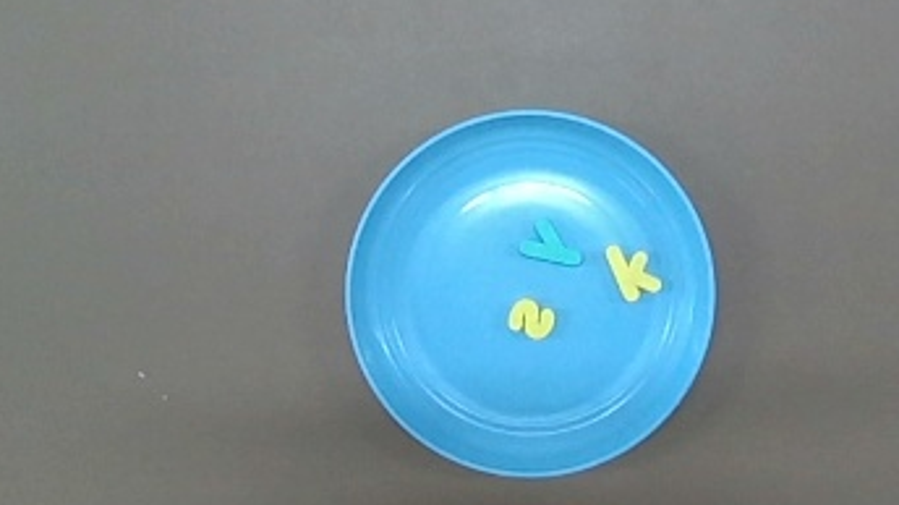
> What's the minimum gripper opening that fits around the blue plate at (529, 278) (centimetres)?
20
